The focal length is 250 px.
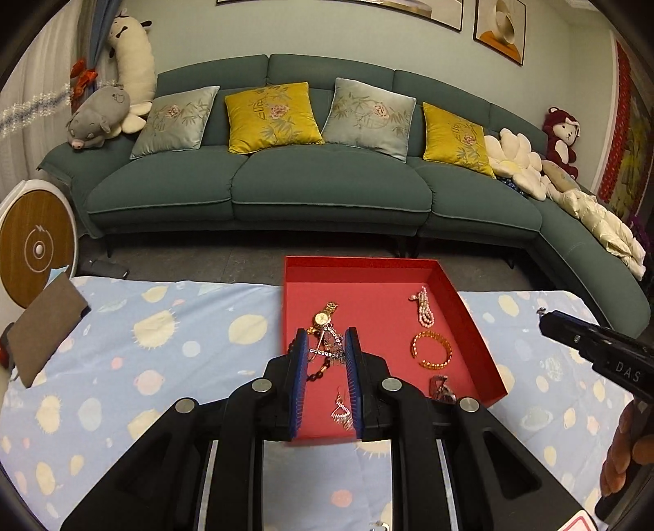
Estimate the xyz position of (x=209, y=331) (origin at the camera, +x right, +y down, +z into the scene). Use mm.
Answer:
(-153, 73, 296)

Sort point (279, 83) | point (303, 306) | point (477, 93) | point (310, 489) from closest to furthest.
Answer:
point (310, 489), point (303, 306), point (279, 83), point (477, 93)

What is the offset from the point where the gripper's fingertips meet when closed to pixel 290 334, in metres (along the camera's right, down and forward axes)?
(-0.047, 0.040, 0.178)

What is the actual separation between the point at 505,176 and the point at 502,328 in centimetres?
114.9

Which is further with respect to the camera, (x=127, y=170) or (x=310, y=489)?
(x=127, y=170)

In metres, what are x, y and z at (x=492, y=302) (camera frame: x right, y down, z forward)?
(0.296, 0.050, 0.389)

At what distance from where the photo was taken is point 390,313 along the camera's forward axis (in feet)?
1.159

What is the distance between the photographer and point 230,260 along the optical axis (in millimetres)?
996

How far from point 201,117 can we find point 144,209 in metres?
0.540

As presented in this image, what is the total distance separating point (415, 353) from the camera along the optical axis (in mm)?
296

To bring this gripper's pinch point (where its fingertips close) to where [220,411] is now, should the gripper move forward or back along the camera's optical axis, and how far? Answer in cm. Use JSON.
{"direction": "back", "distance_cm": 6.2}

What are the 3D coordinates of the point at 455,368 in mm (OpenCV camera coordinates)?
(166, 123, 286)

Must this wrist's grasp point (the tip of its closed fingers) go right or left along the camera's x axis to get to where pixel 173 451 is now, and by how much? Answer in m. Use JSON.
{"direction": "left", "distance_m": 0.040}

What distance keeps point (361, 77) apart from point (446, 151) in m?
0.622

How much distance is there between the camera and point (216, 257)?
1004mm

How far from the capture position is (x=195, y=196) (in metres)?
0.736

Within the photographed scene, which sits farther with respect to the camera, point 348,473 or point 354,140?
point 354,140

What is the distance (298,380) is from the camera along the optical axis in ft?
0.276

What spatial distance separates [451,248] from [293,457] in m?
1.272

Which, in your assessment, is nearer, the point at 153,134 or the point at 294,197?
the point at 294,197

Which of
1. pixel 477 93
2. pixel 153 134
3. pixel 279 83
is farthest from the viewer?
pixel 477 93

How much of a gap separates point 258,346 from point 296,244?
0.860 m

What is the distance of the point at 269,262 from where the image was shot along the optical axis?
1011mm

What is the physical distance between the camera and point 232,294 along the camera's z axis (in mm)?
344

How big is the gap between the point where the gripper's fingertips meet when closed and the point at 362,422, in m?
0.065

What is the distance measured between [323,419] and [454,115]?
1498 millimetres

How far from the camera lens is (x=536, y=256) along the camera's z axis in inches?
37.88
